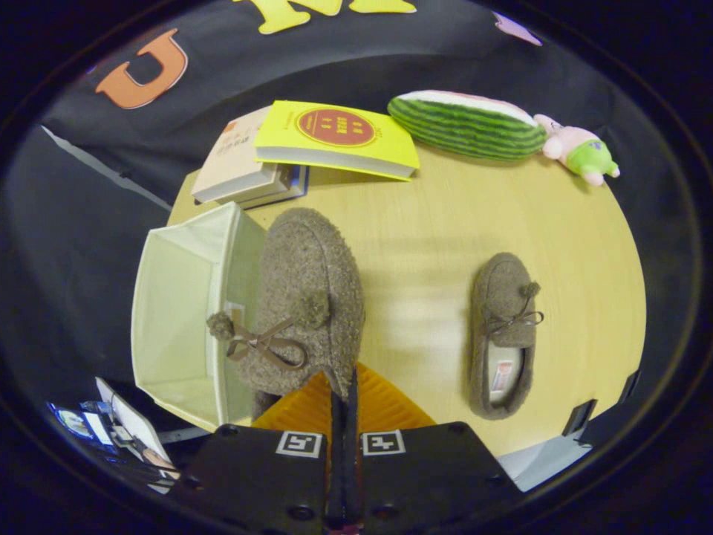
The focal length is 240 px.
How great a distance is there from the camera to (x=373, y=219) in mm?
382

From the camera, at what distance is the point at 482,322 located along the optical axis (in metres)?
0.247

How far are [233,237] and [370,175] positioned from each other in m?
0.297

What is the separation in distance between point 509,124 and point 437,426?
16.87 inches

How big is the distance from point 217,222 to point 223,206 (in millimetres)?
41

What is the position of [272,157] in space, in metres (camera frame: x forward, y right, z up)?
(0.314, -0.127, 0.196)

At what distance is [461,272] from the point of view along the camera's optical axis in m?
0.325

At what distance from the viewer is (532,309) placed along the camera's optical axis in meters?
0.228

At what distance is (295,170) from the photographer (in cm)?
40.3

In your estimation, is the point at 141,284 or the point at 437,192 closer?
the point at 141,284

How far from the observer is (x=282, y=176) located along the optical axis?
1.217ft

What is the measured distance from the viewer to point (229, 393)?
176 mm

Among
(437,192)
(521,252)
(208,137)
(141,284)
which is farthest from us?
(208,137)

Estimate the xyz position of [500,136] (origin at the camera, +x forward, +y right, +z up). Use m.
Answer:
(0.271, 0.235, 0.240)

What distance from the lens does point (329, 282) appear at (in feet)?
0.424

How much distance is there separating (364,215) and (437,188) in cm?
14.3

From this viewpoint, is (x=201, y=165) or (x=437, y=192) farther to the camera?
(x=201, y=165)

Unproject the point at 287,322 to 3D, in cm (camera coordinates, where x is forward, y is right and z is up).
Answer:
(12.5, -3.8, -3.5)

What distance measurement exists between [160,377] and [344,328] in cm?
36.9

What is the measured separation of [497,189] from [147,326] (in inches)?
25.36

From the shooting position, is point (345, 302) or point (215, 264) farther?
point (215, 264)

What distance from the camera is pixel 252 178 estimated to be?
0.333 metres

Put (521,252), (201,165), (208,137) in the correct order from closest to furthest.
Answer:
(521,252) → (208,137) → (201,165)
